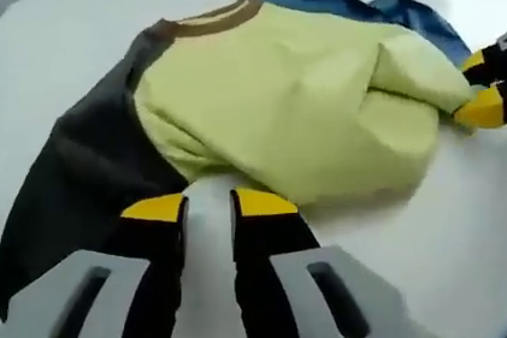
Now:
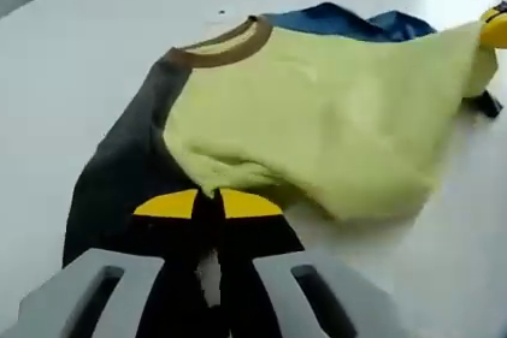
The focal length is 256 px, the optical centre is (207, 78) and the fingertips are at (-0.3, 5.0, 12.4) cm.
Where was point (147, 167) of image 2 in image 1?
[115, 125]
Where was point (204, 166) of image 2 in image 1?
[166, 130]
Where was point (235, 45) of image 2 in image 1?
[222, 17]
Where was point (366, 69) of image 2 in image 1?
[356, 44]
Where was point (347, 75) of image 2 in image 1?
[333, 49]
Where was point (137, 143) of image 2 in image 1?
[111, 103]
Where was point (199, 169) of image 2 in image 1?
[161, 132]
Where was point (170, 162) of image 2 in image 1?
[136, 124]
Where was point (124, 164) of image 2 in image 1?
[96, 121]
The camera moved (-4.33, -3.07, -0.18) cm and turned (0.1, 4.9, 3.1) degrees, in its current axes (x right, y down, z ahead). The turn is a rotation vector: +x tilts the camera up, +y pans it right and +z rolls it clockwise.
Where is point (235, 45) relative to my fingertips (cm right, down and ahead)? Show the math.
In image 1: (222, 17)
Lens distortion: small
Corrected for the turn = (222, 17) rotated by (-0.1, -4.9, -3.1) degrees = (197, 17)
Parallax in x = 197 − 235 = -38 px
Pixels from centre = 197 − 207 = -10 px
Depth = (focal length × move right − pixels from centre × move ahead) ÷ parallax = (256 × (-4.33) − (-10) × (-0.18)) ÷ (-38) = (-1108.48 − 1.8) ÷ (-38) = -1110.28 ÷ (-38) = 29.2 cm
Right of the camera = (x − centre x) × depth ÷ focal length = (235 − 207) × 29.2 ÷ 256 = 3.2 cm
Down from the camera = (y − centre y) × depth ÷ focal length = (45 − 78) × 29.2 ÷ 256 = -3.8 cm
Offset = (right, down, depth) − fingertips = (3.2, -3.8, 29.2) − (-0.3, 5.0, 12.4) = (3.5, -8.8, 16.8) cm
Between the fingers? no
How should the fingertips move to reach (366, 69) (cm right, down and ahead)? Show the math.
In image 1: (356, 44)
Lens distortion: too large to triangulate
Depth ≈ 22.8 cm
Right of the camera ≈ 16.5 cm
Down from the camera ≈ -0.9 cm
Offset = (right, down, depth) − fingertips = (16.5, -0.9, 22.8) − (-0.3, 5.0, 12.4) = (16.8, -5.9, 10.4) cm
Between the fingers? no
